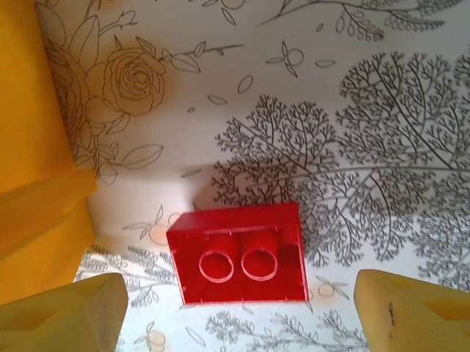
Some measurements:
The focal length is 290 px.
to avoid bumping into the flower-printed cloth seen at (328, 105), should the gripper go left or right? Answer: Left
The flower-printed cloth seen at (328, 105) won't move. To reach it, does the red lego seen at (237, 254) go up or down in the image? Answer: Up
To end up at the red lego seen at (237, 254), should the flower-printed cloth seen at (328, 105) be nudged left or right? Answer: Left
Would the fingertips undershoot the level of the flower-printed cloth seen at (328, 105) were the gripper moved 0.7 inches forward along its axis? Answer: Yes
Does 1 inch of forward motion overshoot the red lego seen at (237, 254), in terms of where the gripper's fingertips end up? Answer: Yes
